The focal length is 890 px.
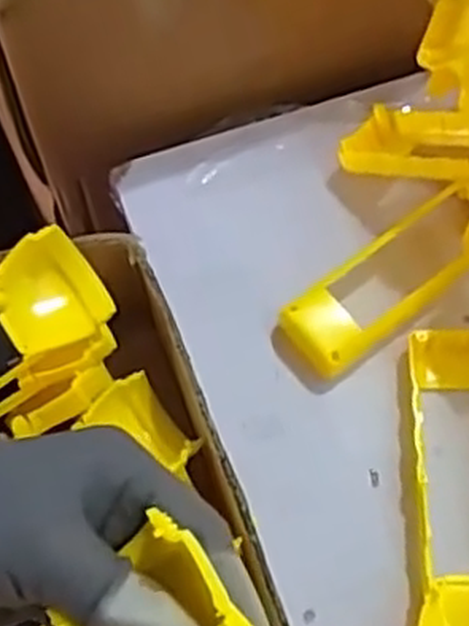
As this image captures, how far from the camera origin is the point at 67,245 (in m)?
0.407

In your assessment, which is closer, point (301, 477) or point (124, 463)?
point (124, 463)

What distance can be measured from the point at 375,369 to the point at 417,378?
21 millimetres

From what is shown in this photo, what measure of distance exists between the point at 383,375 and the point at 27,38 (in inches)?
8.94

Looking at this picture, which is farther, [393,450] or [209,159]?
[209,159]

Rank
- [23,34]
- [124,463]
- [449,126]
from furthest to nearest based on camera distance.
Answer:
1. [449,126]
2. [23,34]
3. [124,463]

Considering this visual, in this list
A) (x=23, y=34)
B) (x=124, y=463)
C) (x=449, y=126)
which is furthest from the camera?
(x=449, y=126)

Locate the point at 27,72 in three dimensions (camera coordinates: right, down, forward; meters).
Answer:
(-0.098, -0.113, 0.441)

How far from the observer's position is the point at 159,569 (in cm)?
27.6

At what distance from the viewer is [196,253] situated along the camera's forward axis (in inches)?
18.46

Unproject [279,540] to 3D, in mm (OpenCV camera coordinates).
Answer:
(21, 106, 406)

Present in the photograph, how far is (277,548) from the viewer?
404 mm

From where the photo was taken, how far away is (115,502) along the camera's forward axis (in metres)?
0.275

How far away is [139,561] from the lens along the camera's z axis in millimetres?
277

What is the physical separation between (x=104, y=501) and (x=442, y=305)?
239mm

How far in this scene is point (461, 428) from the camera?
43.0 centimetres

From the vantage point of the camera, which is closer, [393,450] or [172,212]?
[393,450]

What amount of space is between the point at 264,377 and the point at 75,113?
0.171 m

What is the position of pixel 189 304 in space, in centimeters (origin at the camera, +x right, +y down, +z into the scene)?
(-2.2, -0.4, 45.8)

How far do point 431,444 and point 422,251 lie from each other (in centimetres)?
11.2

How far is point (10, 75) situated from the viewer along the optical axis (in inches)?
17.48

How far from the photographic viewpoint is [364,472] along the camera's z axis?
1.365 ft

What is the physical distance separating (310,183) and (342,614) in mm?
226
